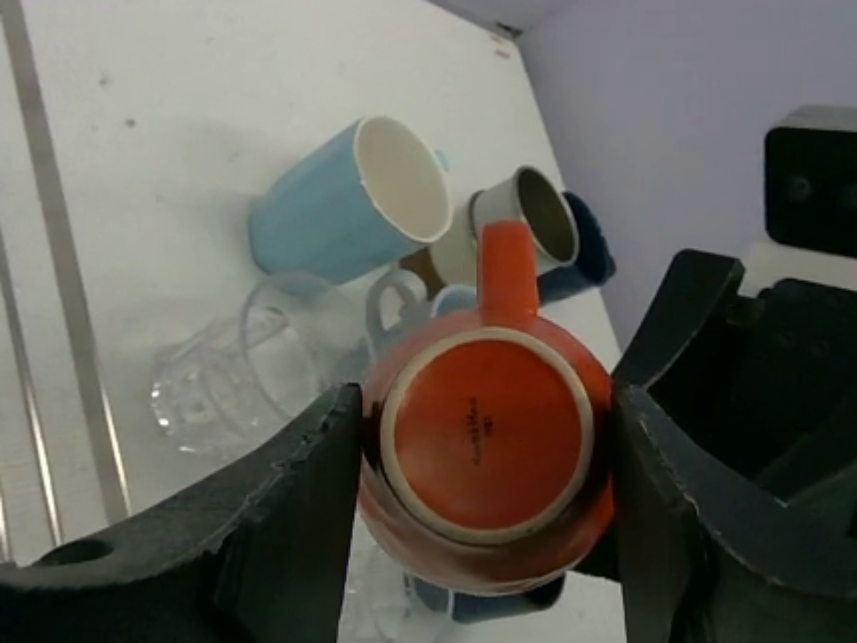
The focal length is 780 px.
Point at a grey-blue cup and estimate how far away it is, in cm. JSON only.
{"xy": [363, 201], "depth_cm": 42.8}
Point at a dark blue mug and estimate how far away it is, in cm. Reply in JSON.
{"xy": [589, 277], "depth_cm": 71.2}
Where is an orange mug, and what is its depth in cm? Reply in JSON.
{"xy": [487, 497], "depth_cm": 13.4}
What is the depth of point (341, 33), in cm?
65.7
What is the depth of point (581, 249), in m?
0.733
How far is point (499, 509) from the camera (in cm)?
13.3
